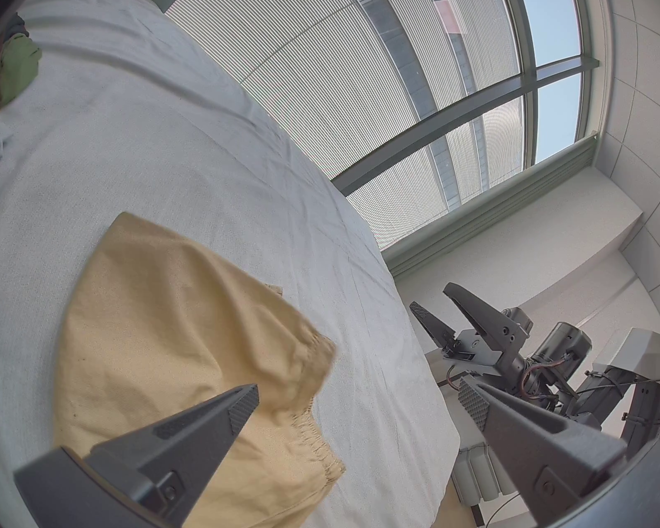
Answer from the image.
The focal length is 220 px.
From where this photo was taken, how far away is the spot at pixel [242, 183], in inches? 15.2 inches
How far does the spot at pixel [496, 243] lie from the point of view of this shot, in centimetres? 160.2 centimetres
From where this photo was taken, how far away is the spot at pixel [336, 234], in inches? 28.7 inches
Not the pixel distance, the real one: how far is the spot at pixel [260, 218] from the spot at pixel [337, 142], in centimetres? 103.1 centimetres
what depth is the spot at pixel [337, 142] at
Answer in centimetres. 118.0 centimetres
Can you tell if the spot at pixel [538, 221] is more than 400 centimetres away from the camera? no
